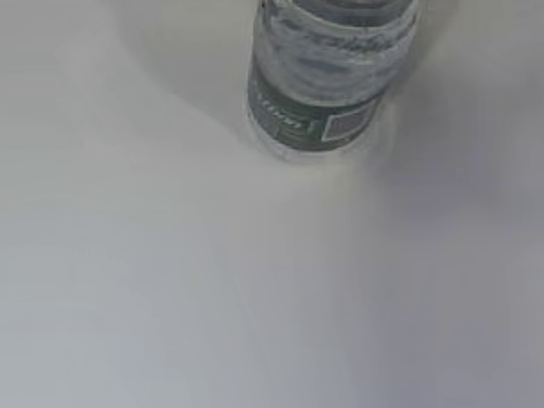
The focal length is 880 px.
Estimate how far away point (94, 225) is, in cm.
42.8
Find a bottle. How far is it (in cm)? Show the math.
Position in the image: (336, 20)
Endpoints: (256, 29), (409, 46)
Apparent span = √((409 − 256)² + (46 − 29)²) = 154 px
Actual span ≈ 5.6 cm
Depth = focal length × actual span / apparent span = 880 × 5.6 / 154 = 32.0 cm
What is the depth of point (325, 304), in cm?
41.6
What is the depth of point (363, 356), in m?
0.412
